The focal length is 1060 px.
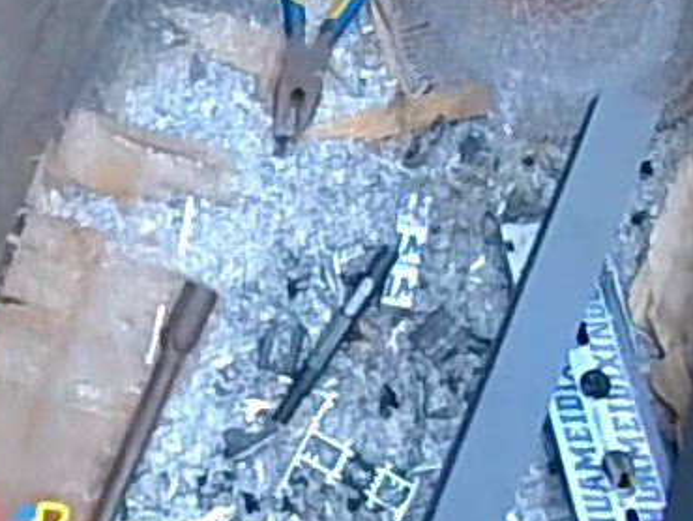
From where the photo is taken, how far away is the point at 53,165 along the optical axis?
68.6 centimetres

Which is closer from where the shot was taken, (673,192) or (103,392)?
(103,392)

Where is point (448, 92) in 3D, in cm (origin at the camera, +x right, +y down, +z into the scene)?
(7.0, -11.6, 73.5)

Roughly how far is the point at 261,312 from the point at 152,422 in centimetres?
9.9

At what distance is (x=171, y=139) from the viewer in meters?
0.70

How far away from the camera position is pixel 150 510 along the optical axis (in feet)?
2.16

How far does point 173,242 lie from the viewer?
69.4 cm

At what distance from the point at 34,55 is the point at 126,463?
36.38 inches

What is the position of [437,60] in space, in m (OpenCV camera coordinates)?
(0.063, -0.139, 0.738)

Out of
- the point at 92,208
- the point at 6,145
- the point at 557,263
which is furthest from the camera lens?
the point at 6,145

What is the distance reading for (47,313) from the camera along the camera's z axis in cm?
67.4

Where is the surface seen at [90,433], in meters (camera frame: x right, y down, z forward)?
(-0.160, 0.108, 0.659)

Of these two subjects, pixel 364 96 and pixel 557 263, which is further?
pixel 364 96

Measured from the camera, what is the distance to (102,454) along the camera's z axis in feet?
2.15

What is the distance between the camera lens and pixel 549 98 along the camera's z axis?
0.74m

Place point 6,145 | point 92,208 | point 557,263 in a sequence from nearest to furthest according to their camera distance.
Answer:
point 557,263 → point 92,208 → point 6,145

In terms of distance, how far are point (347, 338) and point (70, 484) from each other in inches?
7.73

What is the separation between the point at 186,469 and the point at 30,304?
145 millimetres

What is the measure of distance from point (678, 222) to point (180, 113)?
34.6 centimetres

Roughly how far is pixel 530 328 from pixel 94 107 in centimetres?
31.9

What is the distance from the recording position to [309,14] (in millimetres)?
736

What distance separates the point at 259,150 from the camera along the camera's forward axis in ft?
2.34

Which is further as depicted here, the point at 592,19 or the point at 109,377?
the point at 592,19
